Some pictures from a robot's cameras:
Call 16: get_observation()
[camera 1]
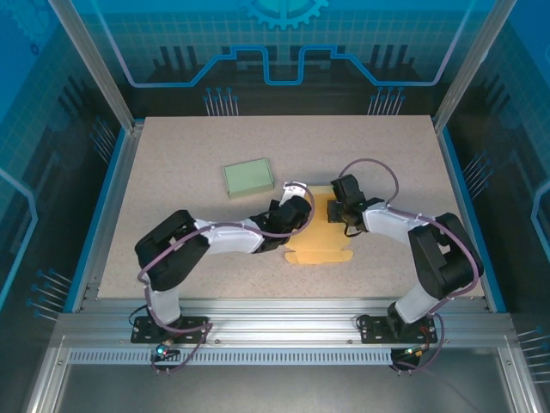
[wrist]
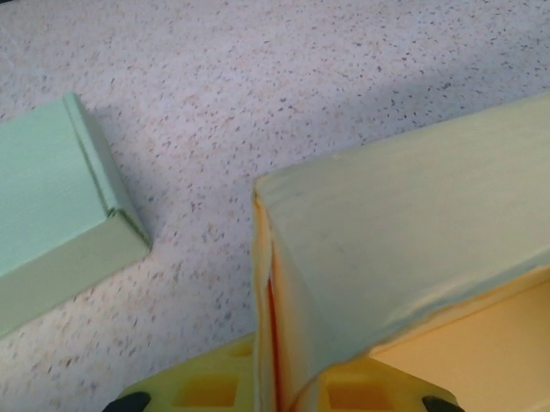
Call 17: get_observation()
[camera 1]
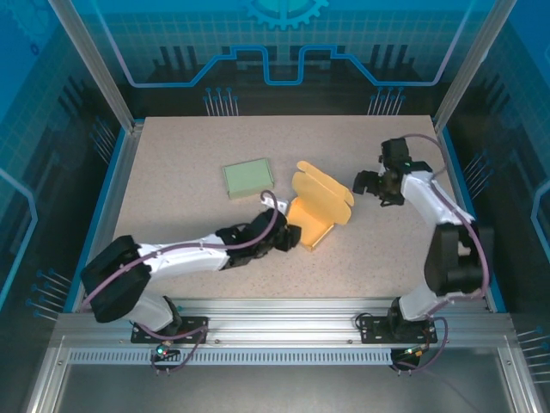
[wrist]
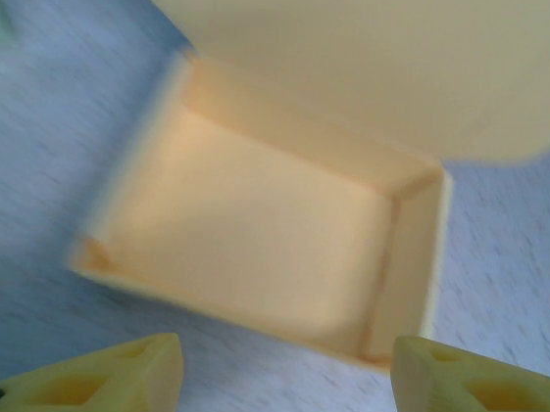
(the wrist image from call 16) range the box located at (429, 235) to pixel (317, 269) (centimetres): 2.6
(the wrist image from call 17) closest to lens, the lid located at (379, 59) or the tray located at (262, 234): lid
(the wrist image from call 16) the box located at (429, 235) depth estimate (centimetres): 8.0
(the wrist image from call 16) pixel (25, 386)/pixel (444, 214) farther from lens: pixel (25, 386)
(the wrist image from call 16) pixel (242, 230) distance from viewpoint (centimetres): 21.1
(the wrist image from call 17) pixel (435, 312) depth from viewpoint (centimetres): 21.3
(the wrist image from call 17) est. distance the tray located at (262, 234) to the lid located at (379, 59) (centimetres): 10.2
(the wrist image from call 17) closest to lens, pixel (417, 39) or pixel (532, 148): pixel (417, 39)
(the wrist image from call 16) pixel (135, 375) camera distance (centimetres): 17.5
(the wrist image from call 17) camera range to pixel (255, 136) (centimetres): 22.3
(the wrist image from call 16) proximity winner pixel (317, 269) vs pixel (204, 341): pixel (317, 269)
